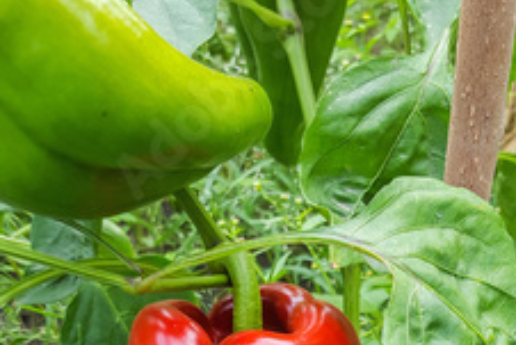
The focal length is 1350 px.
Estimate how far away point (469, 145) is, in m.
0.418
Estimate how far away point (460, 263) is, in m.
0.390
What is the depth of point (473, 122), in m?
0.414
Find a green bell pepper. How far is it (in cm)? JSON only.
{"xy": [307, 1], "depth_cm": 50.5}
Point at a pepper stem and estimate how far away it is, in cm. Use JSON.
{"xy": [231, 263], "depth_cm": 41.8}
